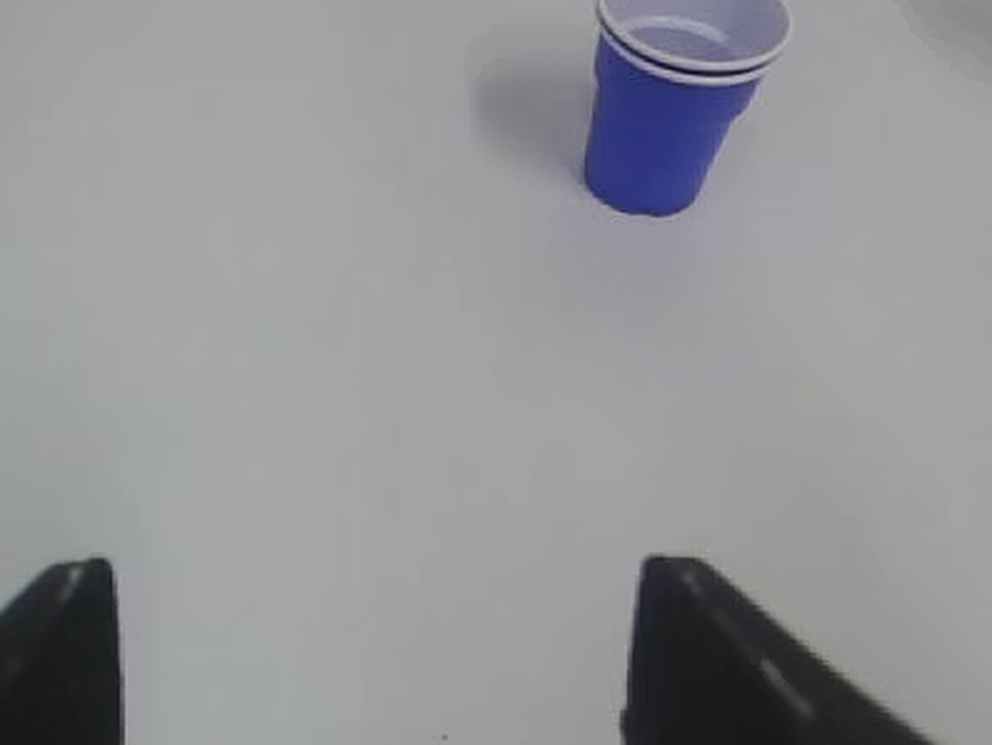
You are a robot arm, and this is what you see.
Required end-effector translation to the cup, in metres?
right: 0.134 meters, up: 0.005 meters and forward: 0.415 meters
